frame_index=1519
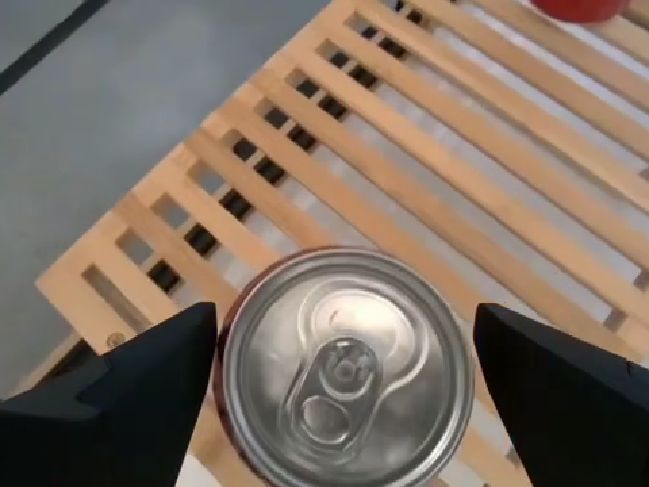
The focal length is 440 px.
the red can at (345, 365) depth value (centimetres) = 10.1
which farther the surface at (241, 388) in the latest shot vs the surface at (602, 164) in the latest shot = surface at (602, 164) in the latest shot
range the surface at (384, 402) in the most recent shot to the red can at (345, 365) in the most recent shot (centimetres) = 1.2
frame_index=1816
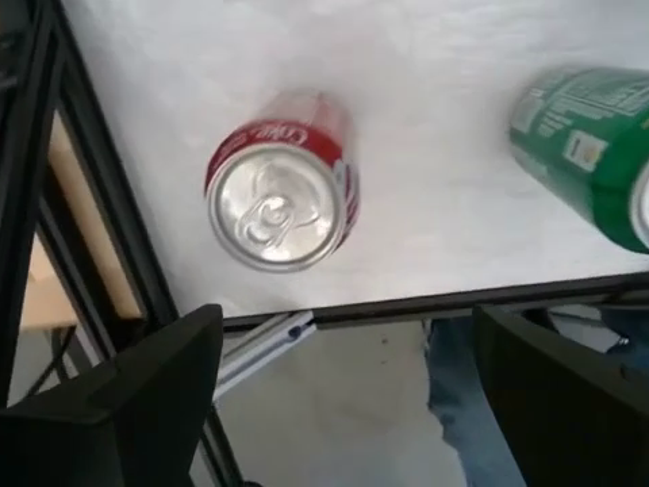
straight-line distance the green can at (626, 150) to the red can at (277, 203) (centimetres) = 12.9
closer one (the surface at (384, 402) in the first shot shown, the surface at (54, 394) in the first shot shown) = surface at (54, 394) in the first shot shown
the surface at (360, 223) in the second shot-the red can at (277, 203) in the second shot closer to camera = red can at (277, 203) in the second shot
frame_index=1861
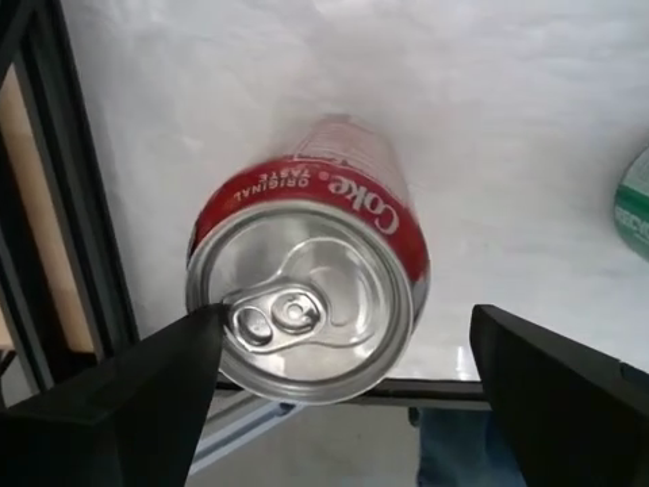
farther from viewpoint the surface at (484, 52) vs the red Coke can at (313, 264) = surface at (484, 52)
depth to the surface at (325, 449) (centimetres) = 128.8
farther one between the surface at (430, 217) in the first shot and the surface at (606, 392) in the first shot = surface at (430, 217) in the first shot
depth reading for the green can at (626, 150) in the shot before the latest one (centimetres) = 16.6
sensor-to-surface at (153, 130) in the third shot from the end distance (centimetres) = 135.7
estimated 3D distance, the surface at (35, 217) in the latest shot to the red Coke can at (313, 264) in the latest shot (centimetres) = 22.0
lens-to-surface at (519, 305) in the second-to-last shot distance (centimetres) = 32.6
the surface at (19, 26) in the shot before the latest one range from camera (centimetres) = 21.6
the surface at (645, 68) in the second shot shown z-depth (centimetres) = 25.5
